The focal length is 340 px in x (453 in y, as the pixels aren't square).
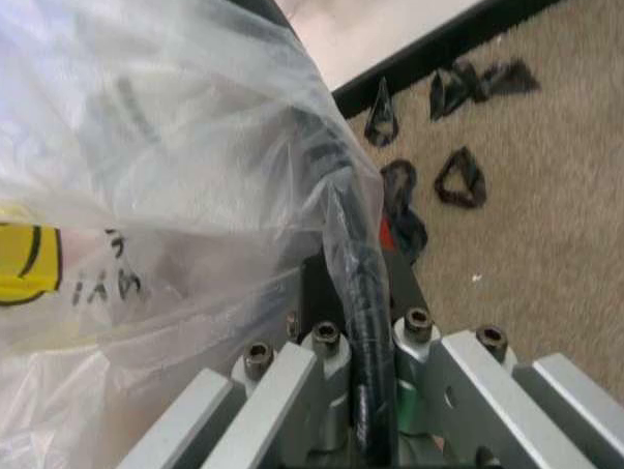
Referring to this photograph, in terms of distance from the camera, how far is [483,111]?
0.43m

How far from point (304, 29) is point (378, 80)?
0.13m

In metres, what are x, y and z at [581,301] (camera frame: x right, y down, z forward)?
(0.262, 0.049, 0.328)

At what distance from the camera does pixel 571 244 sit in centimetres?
34.5

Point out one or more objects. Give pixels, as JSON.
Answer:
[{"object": "garbage bag", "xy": [187, 177]}]

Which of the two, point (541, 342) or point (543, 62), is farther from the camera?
point (543, 62)

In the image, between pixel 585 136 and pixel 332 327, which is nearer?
pixel 332 327

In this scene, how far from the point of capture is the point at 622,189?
0.34 metres

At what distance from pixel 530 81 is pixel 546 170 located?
0.09 meters

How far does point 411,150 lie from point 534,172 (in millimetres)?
150

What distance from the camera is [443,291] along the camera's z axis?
0.40 m

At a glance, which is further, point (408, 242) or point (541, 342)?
point (408, 242)

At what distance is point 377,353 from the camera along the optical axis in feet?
0.29

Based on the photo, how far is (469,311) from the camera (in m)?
0.38

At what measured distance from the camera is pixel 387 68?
1.587 feet

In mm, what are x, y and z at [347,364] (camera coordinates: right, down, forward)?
(9, 26, 88)

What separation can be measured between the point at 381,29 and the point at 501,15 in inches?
5.90

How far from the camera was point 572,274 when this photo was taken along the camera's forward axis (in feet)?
1.11
